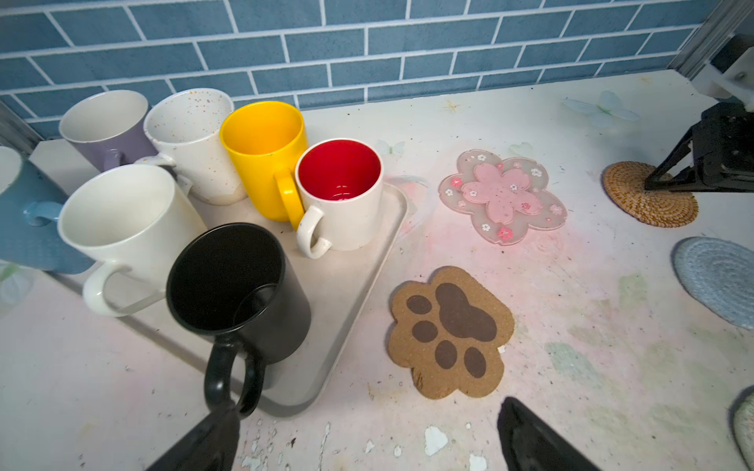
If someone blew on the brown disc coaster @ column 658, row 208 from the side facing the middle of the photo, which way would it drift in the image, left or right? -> right
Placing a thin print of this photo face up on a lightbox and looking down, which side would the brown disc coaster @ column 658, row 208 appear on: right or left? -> right
